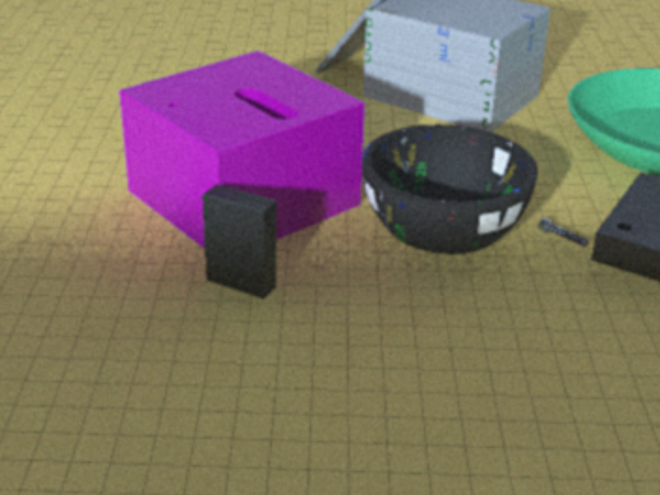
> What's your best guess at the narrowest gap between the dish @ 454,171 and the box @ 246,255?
6.6 centimeters
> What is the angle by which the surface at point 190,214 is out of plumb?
0°
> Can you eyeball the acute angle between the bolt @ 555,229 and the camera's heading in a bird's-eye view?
46°
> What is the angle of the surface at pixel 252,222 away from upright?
0°
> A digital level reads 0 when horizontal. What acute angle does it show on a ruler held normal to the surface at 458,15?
90°
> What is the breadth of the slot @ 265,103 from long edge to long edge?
1.6 centimeters
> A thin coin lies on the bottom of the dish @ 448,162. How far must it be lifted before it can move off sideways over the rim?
3.4 centimeters
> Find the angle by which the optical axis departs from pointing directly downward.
57°
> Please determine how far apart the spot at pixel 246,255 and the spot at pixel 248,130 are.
6.9 centimeters
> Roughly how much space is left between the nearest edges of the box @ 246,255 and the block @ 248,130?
0.6 centimeters
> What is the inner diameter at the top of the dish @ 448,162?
8.6 centimeters
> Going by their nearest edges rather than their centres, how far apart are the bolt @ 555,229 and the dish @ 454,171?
1.3 centimeters
